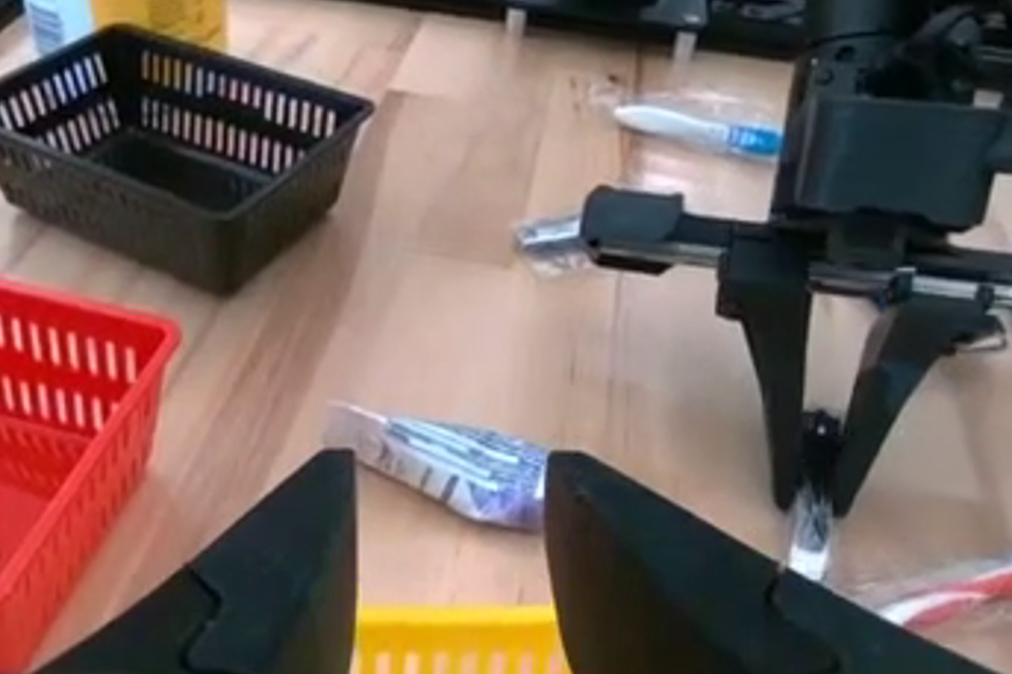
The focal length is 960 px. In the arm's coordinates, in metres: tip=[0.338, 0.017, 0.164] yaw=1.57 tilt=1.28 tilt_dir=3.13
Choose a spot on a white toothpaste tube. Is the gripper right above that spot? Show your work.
White toothpaste tube: pixel (469, 469)
Where the gripper would land: below the picture
Offset right in the picture ≈ 0.029 m
Offset up in the picture ≈ 0.148 m
Picture right, in the arm's axes = (cos(yaw), sin(yaw)) = (cos(1.57), sin(1.57)) = (0.001, 1.000)
Picture up, in the arm's axes = (-sin(yaw), cos(yaw)) = (-1.000, 0.001)
Move = offset right × picture right + offset up × picture up = 0.029 × (0.001, 1.000) + 0.148 × (-1.000, 0.001) = (-0.148, 0.029) m
New position = tip + move = (0.338, 0.017) + (-0.148, 0.029) = (0.190, 0.046) m
Distance to move = √((-0.148)² + 0.029²) = 0.151 m
Lined up (within 0.02 m)? 0.151 ≥ 0.02, so no
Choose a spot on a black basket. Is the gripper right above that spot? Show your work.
Black basket: pixel (169, 148)
Where the gripper would land: below the picture
Offset right in the picture ≈ -0.106 m
Offset up in the picture ≈ 0.367 m
Picture right, in the arm's axes = (cos(yaw), sin(yaw)) = (cos(1.57), sin(1.57)) = (0.001, 1.000)
Picture up, in the arm's axes = (-sin(yaw), cos(yaw)) = (-1.000, 0.001)
Move = offset right × picture right + offset up × picture up = -0.106 × (0.001, 1.000) + 0.367 × (-1.000, 0.001) = (-0.367, -0.106) m
New position = tip + move = (0.338, 0.017) + (-0.367, -0.106) = (-0.029, -0.089) m
Distance to move = √((-0.367)² + (-0.106)²) = 0.382 m
Lined up (within 0.02 m)? 0.382 ≥ 0.02, so no
